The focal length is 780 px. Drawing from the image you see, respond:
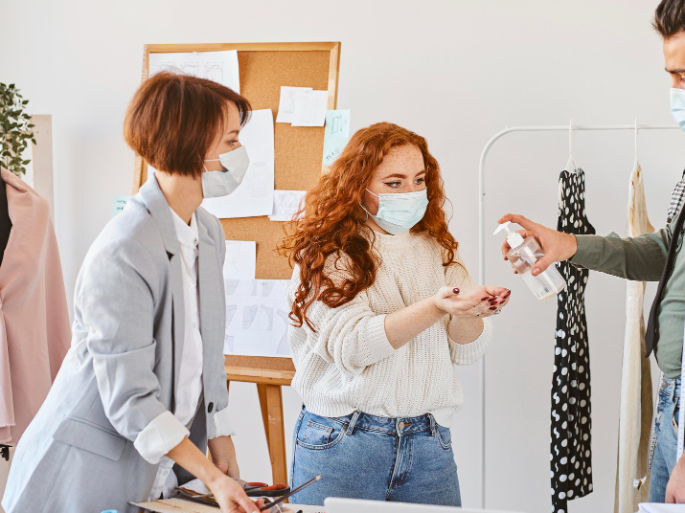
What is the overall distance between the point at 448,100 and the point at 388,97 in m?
0.24

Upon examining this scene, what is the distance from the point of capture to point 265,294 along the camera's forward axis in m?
2.76

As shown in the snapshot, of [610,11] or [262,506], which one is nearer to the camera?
[262,506]

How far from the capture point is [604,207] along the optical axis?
9.47 feet

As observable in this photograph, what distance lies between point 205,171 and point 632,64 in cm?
188

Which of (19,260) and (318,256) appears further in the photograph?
(19,260)

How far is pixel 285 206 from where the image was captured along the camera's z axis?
2.74 m

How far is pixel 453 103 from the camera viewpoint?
3.05 m

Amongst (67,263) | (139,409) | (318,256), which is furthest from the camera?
(67,263)

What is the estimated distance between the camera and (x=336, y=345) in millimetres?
1780

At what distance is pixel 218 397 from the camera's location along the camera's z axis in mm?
1654

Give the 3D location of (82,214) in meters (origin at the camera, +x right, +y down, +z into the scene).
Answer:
(-1.17, -0.19, 3.60)

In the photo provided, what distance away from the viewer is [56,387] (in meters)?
1.53

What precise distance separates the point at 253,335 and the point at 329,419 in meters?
0.97

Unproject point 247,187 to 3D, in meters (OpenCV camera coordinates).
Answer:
(-0.33, -0.24, 2.79)

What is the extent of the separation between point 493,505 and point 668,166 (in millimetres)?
1447

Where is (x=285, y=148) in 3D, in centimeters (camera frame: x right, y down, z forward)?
(-20, -37, 275)

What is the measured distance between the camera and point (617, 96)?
2851mm

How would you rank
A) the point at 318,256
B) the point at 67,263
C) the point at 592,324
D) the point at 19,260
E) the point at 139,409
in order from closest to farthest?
the point at 139,409, the point at 318,256, the point at 19,260, the point at 592,324, the point at 67,263

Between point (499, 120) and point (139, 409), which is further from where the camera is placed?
point (499, 120)

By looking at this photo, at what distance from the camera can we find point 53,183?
10.9ft

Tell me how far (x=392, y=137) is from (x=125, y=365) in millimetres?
907

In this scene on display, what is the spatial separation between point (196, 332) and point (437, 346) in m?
0.59
